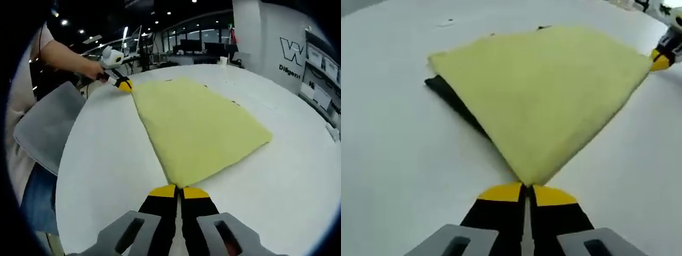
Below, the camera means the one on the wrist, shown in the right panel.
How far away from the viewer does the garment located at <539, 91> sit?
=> approx. 19.4 centimeters
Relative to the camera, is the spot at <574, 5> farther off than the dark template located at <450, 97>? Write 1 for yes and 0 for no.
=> 1
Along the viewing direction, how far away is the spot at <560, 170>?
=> approx. 14.3 centimeters
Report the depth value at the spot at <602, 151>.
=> approx. 15.6 centimeters
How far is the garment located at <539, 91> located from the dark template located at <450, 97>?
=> approx. 9.6 centimeters
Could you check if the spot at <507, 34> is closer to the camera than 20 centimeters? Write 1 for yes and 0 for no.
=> 0
